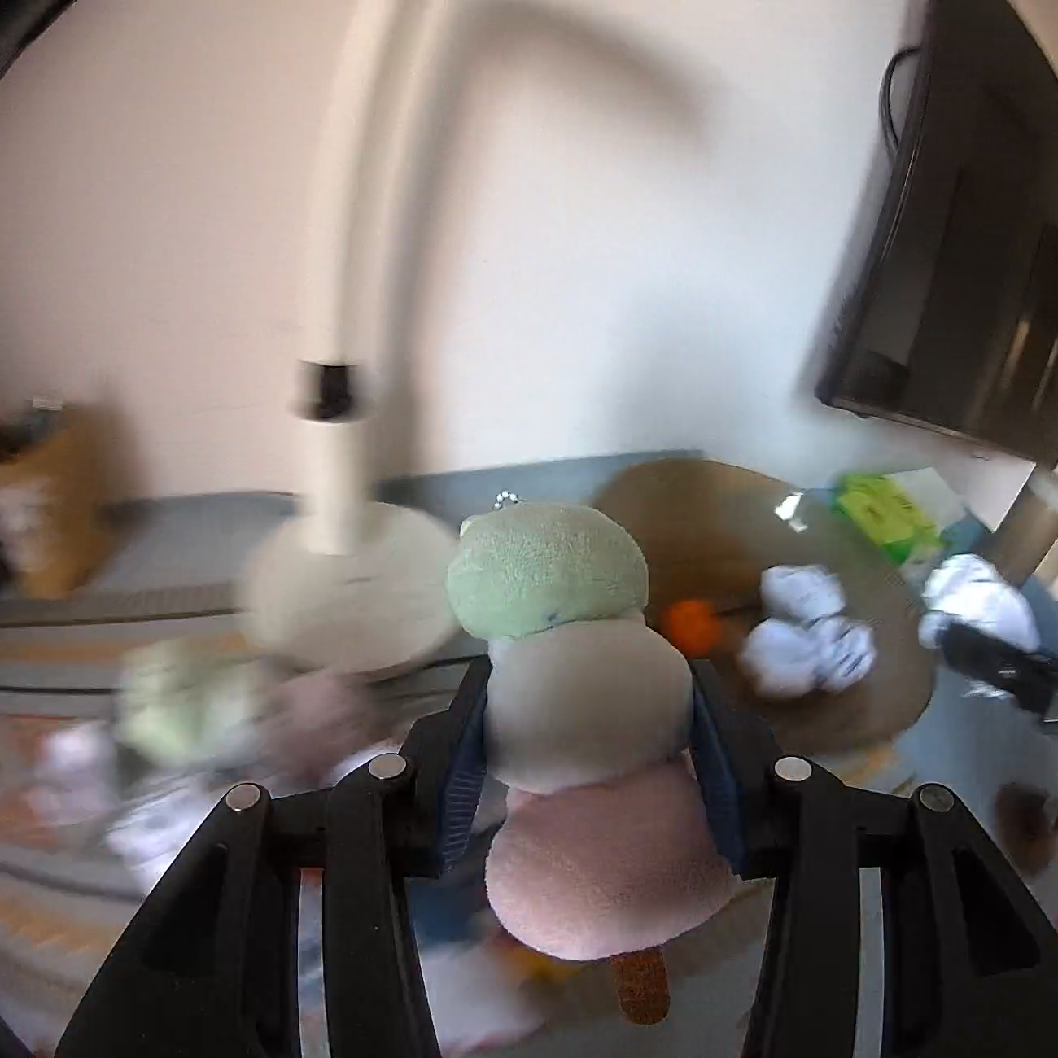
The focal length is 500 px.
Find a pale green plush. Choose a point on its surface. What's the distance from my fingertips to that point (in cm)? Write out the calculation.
Where the fingertips would meet: at (585, 674), depth ≈ 13.1 cm
Pale green plush: at (531, 567), depth ≈ 13.5 cm
Ahead = object depth - fingertip depth = 13.5 - 13.1 = 0.4 cm
Right of the fingertips ≈ -1.4 cm
Down from the fingertips ≈ -2.8 cm
Straight-line distance = sqrt(ahead^2 + right^2 + down^2) = sqrt(0.4^2 + (-1.4)^2 + (-2.8)^2) = 3.2 cm
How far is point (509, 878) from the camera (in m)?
0.08
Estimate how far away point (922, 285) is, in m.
0.30
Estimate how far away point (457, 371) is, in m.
0.33
